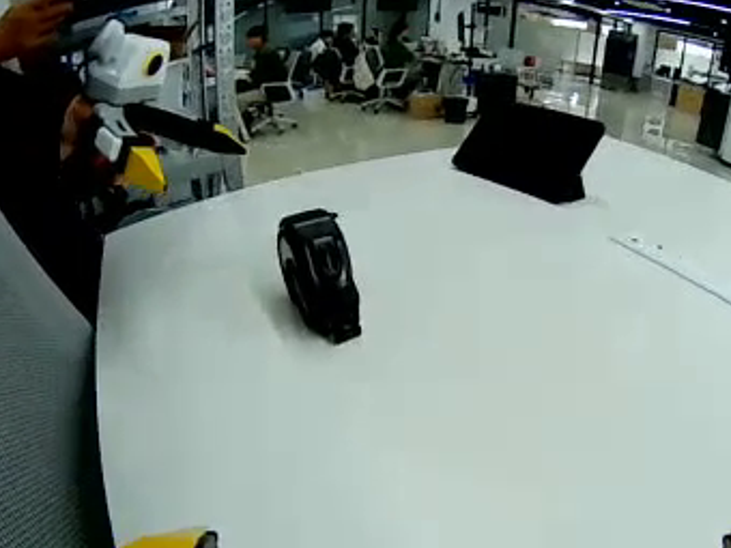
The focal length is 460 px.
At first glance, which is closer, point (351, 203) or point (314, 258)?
point (314, 258)

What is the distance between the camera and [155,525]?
22.2cm

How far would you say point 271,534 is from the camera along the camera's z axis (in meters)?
0.217

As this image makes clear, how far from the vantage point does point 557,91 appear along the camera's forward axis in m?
5.064

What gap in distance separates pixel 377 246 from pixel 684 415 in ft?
1.161

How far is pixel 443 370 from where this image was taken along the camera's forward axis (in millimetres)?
323

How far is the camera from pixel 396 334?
0.366m

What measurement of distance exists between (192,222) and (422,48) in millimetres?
5501

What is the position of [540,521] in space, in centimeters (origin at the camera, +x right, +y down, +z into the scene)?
(9.1, 13.4, 20.8)

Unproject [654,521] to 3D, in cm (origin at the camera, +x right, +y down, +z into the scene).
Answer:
(15.9, 13.9, 19.1)

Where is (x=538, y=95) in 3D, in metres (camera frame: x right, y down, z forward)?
(2.012, -2.253, 5.029)

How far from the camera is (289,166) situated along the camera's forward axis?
3.465 m

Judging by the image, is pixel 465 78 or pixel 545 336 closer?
pixel 545 336

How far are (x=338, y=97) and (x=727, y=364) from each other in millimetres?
5705

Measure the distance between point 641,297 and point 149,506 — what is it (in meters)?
0.457

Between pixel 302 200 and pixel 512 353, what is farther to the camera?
pixel 302 200

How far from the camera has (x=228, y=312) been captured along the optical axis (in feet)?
1.354

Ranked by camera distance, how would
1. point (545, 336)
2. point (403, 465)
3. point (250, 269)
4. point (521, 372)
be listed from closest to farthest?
point (403, 465) < point (521, 372) < point (545, 336) < point (250, 269)

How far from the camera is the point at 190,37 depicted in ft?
4.184

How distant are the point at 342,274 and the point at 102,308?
29.0 centimetres

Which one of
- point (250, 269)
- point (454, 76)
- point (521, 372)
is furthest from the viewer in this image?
point (454, 76)

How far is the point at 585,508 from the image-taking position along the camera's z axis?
0.209 meters

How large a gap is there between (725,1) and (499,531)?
666.9cm
